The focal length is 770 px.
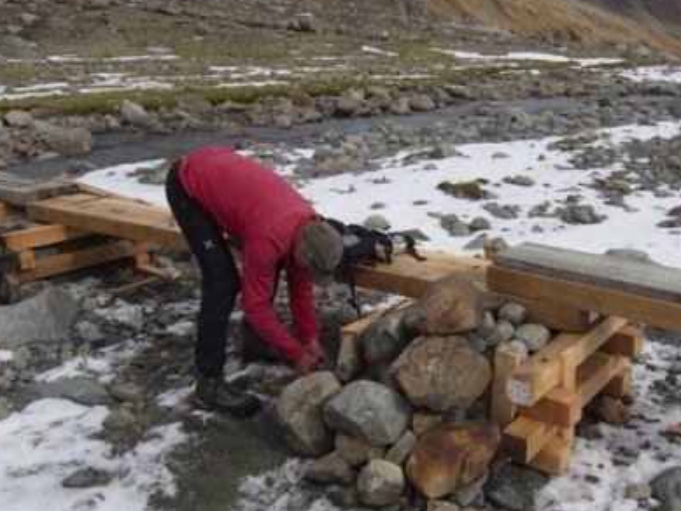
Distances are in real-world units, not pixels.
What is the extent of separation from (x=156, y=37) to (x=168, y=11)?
29.4ft

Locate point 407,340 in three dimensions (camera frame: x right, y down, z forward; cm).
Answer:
(47, 59, 537)

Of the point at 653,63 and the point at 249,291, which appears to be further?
the point at 653,63

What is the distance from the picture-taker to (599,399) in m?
5.65

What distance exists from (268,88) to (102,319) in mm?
20897

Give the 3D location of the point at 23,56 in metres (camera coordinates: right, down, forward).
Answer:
(-14.40, -9.19, 37.08)

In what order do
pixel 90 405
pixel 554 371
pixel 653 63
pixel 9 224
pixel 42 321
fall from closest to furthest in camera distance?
pixel 554 371
pixel 90 405
pixel 42 321
pixel 9 224
pixel 653 63

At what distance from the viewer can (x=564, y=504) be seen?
4617mm

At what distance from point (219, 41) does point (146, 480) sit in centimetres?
4426

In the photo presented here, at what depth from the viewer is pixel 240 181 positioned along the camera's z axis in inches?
227

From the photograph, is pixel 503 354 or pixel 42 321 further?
pixel 42 321

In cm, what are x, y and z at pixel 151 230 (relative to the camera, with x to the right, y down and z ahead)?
(-177, -25, 759)

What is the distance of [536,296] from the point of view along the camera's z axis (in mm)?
5402

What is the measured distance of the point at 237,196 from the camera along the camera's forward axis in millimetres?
5746

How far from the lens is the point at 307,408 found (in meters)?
5.27

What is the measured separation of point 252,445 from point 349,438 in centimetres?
85

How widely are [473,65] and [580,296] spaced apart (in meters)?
42.9

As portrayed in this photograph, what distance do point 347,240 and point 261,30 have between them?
4850cm

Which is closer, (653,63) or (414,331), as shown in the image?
(414,331)

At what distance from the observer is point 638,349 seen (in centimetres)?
548

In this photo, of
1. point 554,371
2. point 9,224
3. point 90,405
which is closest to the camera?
point 554,371

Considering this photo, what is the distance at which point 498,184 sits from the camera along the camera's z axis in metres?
12.7

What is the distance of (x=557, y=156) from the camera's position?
15183 mm
